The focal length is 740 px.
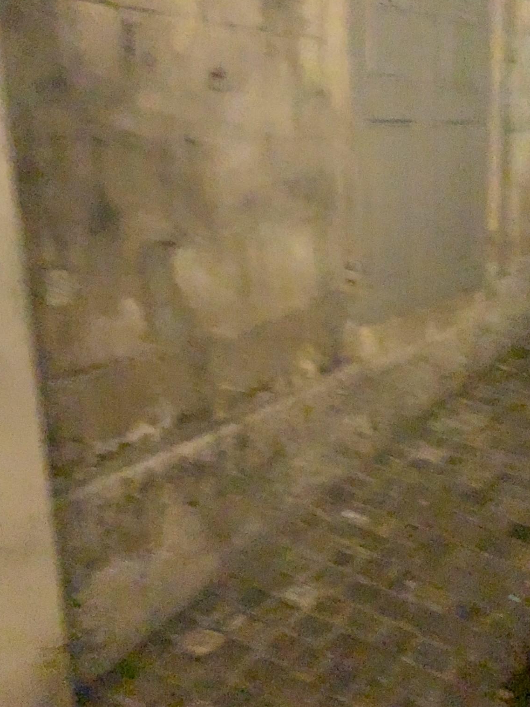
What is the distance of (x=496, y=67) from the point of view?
371 cm

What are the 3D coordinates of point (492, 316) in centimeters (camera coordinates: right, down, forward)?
(123, -20, 397)

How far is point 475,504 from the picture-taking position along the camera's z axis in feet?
8.60

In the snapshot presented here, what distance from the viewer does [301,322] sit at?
8.80 ft

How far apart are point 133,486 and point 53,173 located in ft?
2.96

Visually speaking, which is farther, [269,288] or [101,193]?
[269,288]

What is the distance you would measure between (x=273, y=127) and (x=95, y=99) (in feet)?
2.39

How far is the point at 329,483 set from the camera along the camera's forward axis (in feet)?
9.23

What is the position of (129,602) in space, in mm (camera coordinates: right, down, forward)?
(-387, 713, 2175)

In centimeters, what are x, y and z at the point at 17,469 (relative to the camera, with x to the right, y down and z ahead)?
(-57, 27, 174)

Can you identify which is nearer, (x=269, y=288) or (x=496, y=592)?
(x=496, y=592)

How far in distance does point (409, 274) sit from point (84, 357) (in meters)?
1.75

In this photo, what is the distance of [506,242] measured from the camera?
4.04 meters

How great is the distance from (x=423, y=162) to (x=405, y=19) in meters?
0.60

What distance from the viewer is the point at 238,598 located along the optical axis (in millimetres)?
2255

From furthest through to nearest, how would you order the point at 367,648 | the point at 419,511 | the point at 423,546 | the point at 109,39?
the point at 419,511 → the point at 423,546 → the point at 367,648 → the point at 109,39

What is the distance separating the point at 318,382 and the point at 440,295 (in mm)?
1029

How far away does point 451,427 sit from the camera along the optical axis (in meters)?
3.14

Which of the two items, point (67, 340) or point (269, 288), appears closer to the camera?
point (67, 340)

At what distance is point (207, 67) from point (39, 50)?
57 centimetres

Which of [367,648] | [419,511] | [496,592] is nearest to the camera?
[367,648]

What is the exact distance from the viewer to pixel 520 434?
10.1ft

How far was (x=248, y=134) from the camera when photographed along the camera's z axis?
2.33 meters
